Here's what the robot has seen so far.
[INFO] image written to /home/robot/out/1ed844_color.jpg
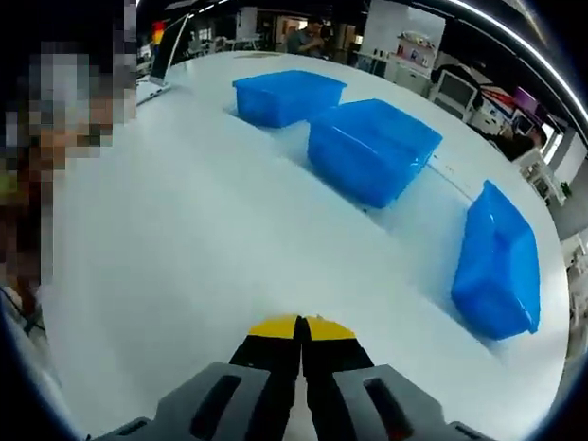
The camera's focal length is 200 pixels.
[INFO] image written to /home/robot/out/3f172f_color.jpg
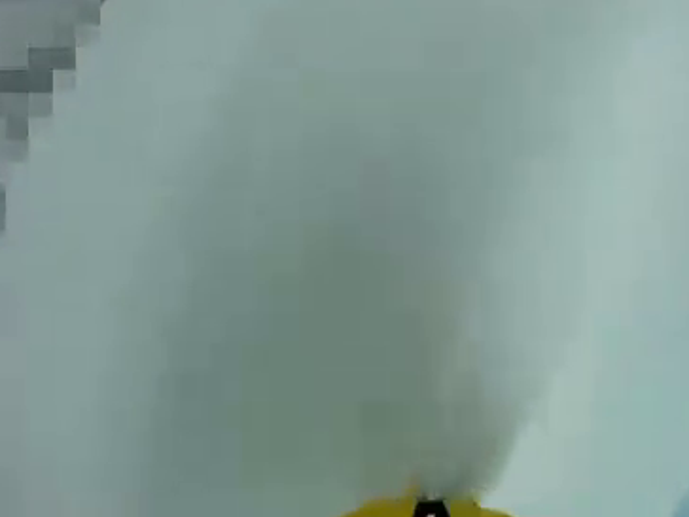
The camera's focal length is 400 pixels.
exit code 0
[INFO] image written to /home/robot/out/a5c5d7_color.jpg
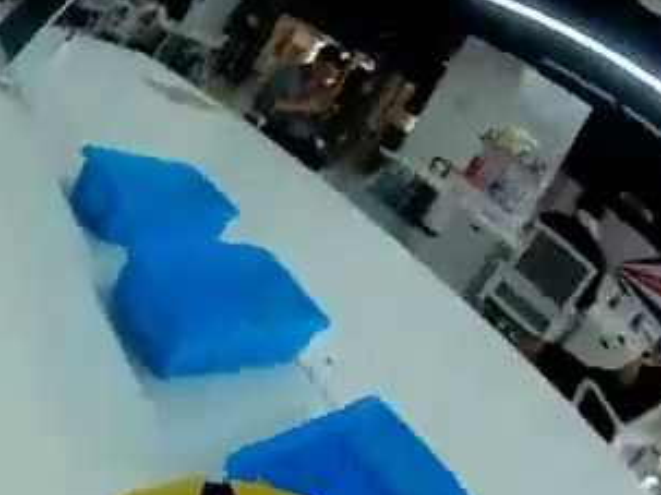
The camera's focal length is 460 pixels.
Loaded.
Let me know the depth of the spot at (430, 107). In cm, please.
469.5
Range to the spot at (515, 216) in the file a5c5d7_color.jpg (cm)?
362.8
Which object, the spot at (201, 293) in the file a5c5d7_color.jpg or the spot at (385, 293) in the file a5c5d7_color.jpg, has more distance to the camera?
spot at (385, 293) in the file a5c5d7_color.jpg
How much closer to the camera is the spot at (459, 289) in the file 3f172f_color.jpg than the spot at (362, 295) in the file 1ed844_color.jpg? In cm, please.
2.1
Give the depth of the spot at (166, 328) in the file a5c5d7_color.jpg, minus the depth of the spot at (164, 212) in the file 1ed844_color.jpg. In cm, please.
14.7
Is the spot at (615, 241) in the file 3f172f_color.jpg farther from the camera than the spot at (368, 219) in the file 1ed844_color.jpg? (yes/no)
no
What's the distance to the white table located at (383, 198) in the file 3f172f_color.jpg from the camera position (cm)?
12.7
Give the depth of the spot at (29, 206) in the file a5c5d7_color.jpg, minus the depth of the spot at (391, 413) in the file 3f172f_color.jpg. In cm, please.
29.1
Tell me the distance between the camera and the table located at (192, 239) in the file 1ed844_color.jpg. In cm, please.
16.0
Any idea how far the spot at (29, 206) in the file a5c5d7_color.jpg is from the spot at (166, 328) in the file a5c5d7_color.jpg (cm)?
23.7
